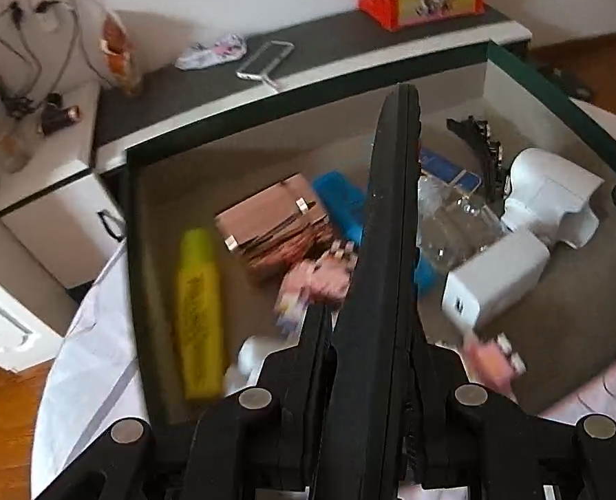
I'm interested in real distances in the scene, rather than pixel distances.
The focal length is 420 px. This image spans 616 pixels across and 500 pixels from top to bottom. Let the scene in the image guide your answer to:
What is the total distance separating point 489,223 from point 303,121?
140 mm

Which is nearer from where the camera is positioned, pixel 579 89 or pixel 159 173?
pixel 159 173

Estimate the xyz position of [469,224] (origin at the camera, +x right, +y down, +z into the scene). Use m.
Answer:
(0.090, -0.013, 0.225)

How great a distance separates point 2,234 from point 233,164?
881 mm

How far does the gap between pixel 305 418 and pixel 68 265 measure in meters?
1.140

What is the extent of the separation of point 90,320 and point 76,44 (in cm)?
101.0

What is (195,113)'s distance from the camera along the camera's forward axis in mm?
899

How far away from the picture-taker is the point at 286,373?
0.300ft

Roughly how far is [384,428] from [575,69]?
197.0cm

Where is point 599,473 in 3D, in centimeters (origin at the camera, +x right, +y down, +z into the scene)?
(4.6, 3.9, 5.0)

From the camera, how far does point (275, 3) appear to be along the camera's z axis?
3.418 feet

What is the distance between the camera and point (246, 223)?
0.709 ft

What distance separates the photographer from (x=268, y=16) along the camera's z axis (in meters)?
1.067

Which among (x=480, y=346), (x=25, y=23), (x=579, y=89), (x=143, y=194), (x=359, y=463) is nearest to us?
(x=359, y=463)

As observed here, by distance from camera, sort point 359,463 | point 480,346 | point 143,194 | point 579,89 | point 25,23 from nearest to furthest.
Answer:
point 359,463 → point 480,346 → point 143,194 → point 25,23 → point 579,89

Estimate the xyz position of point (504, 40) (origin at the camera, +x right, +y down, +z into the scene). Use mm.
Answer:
(506, -543, 924)

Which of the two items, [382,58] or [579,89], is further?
[579,89]

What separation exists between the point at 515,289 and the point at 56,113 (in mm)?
1092

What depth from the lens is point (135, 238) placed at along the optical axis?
22.5 cm

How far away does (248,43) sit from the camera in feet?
3.453

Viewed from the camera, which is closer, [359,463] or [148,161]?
[359,463]

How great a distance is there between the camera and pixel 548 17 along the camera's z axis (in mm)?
1329

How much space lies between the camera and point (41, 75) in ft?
3.068
